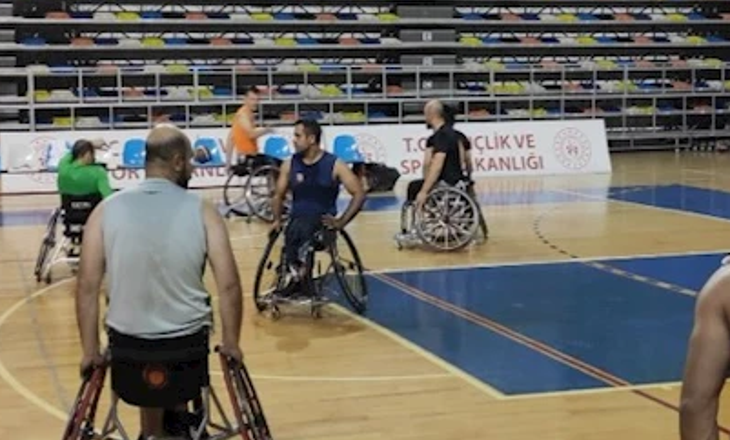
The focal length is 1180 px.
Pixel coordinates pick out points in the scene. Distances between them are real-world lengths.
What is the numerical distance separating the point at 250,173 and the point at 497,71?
959cm

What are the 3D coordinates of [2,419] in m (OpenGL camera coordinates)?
(-1.66, -0.91, -5.32)

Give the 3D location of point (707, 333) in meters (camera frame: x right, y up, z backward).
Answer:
(0.70, -0.23, -2.46)

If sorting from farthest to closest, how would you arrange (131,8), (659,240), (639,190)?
(131,8)
(639,190)
(659,240)

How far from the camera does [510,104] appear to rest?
66.8 ft

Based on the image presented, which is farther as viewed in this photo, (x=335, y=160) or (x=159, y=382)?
(x=335, y=160)

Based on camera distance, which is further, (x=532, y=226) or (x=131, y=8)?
(x=131, y=8)

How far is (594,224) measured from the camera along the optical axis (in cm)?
1170

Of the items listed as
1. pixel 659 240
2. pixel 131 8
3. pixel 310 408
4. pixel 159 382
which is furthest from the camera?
pixel 131 8

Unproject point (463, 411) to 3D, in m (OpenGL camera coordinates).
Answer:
(0.45, -0.88, -5.45)

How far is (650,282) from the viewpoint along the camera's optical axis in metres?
8.60

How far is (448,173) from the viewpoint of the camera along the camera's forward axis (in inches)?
387

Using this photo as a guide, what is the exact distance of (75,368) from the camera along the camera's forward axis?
20.6 ft

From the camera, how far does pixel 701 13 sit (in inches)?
864

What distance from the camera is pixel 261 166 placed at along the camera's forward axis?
457 inches

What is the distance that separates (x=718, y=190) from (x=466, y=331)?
338 inches

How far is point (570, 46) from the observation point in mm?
20880

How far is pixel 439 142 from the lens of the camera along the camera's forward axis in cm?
956

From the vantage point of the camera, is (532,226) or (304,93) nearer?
(532,226)

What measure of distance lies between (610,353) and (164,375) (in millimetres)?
3267

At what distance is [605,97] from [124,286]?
56.7 feet

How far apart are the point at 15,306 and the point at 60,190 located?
1026 mm

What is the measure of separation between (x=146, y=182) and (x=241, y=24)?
15148 millimetres
